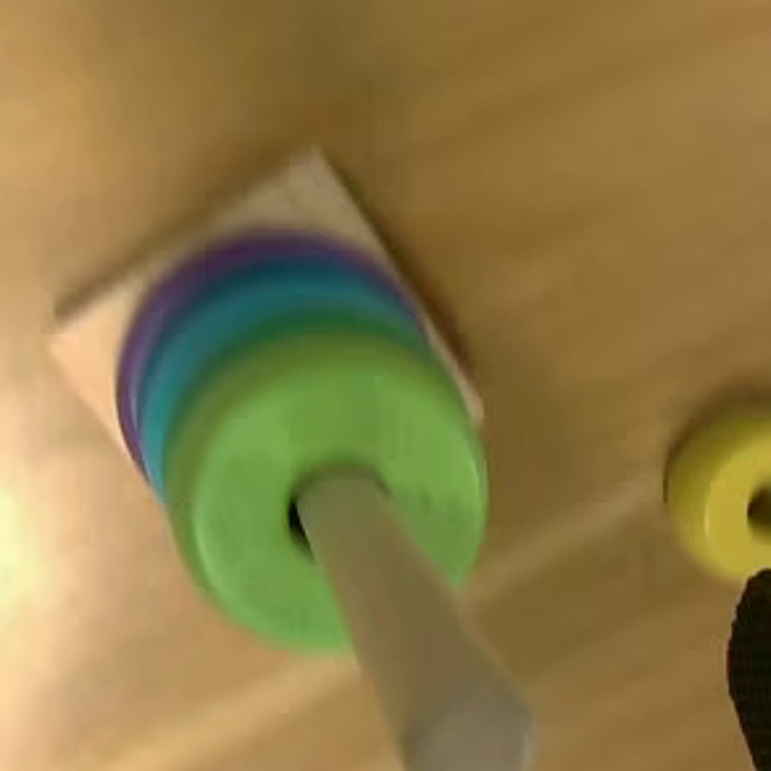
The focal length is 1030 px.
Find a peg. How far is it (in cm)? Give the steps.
Position in the image: (411, 648)
Edge pixels: (359, 661), (460, 616)
Apparent span = sqrt((460 - 359)^2 + (661 - 616)^2) = 111 px
True span ≈ 1.3 cm
Depth = focal length * true span / apparent span = 1030 * 1.3 / 111 = 12.1 cm
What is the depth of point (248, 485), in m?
0.165
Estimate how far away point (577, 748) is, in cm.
31.2
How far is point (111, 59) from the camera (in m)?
0.267
